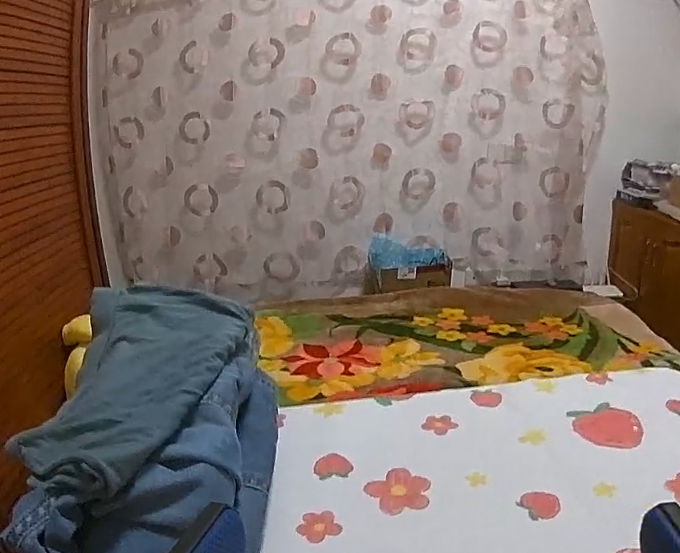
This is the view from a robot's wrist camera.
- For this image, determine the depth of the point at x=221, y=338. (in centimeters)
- Approximately 38.9 cm
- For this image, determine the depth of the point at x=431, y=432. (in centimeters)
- Approximately 43.5 cm
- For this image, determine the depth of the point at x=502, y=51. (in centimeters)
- Approximately 192.8 cm
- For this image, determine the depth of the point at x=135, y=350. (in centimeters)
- Approximately 38.0 cm
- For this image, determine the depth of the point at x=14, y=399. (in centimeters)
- Approximately 79.4 cm
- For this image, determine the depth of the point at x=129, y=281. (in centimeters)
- Approximately 220.4 cm
